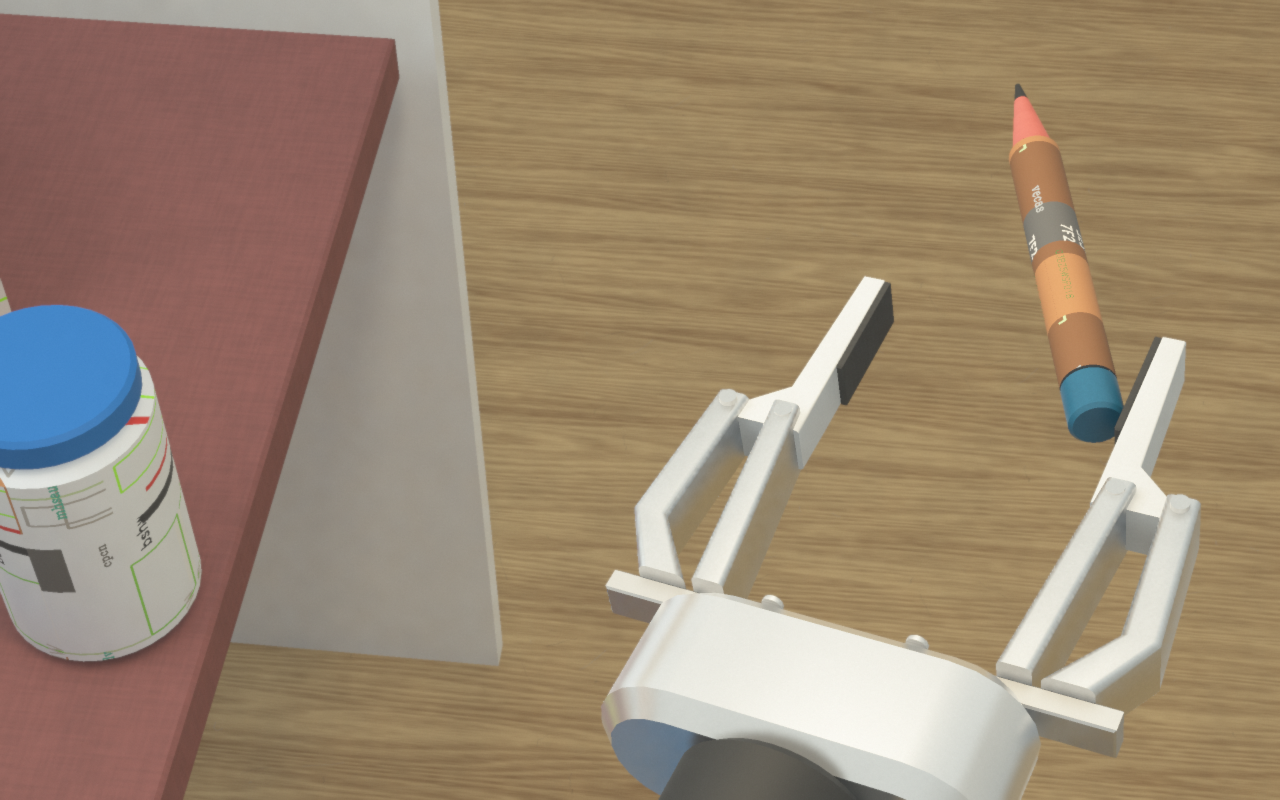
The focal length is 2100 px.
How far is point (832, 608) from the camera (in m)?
1.66
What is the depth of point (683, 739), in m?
0.45
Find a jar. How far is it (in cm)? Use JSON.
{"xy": [87, 490], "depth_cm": 77.0}
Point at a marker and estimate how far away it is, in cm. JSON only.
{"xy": [1063, 280], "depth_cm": 53.7}
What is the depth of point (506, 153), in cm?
202.7
